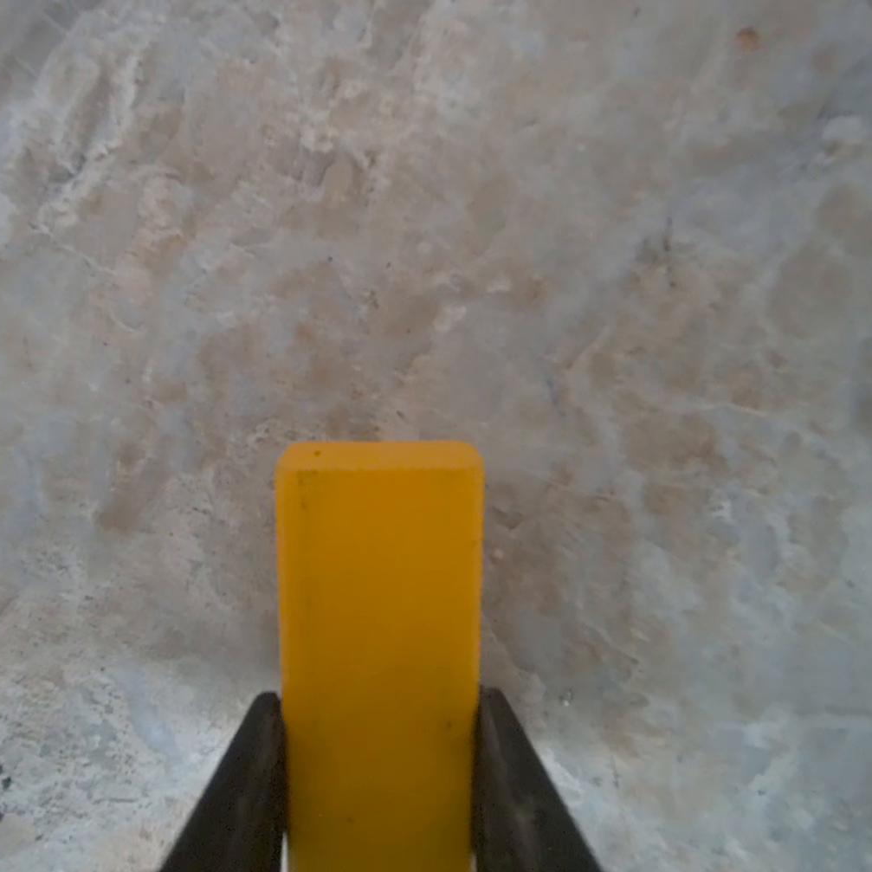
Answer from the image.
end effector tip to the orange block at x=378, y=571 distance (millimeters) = 30
